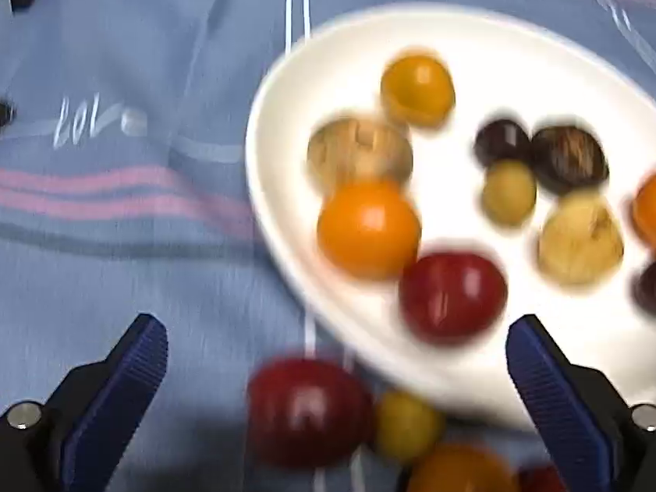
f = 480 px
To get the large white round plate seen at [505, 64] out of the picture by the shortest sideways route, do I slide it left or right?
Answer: right
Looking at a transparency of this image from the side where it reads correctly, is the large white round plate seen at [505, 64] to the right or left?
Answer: right
